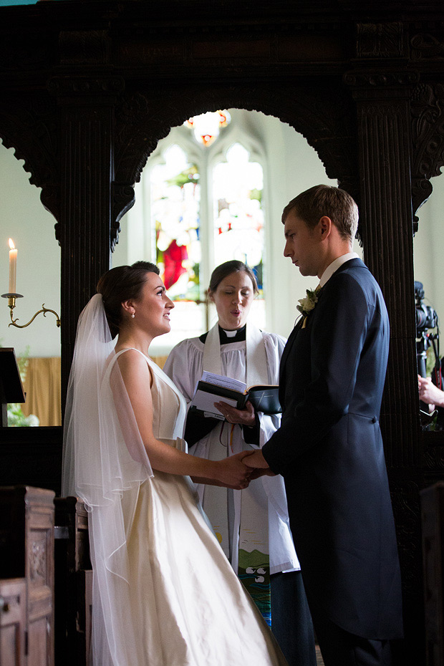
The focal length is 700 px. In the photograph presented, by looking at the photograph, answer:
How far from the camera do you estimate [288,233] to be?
313 cm

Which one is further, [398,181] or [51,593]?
[398,181]

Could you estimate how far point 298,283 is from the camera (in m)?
11.6

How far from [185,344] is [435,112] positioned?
6.74ft

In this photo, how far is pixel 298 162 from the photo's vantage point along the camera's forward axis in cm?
1189

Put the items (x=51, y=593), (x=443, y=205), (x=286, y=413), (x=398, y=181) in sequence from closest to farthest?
1. (x=51, y=593)
2. (x=286, y=413)
3. (x=398, y=181)
4. (x=443, y=205)

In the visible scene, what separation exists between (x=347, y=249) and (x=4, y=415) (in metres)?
2.27

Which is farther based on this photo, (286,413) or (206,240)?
(206,240)

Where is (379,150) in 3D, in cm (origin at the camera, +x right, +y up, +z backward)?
(91, 105, -405)

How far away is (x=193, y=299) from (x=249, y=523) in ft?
27.0

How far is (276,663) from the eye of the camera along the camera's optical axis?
9.46ft

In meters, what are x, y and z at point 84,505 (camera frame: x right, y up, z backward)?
(-0.56, -0.71, -2.89)

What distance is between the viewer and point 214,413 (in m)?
3.75

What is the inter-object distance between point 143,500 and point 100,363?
0.64 meters

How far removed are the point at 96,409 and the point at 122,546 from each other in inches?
23.4

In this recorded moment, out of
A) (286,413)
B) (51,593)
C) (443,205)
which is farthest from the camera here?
(443,205)

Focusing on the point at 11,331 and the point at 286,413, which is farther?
the point at 11,331

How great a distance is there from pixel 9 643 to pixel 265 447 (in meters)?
1.24

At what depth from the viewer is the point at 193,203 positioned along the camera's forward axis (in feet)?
40.8

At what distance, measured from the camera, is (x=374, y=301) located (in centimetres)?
287

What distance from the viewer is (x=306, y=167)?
38.9ft

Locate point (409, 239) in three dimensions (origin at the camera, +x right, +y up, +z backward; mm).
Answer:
(1066, 532, -3998)

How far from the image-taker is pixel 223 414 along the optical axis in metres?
3.71
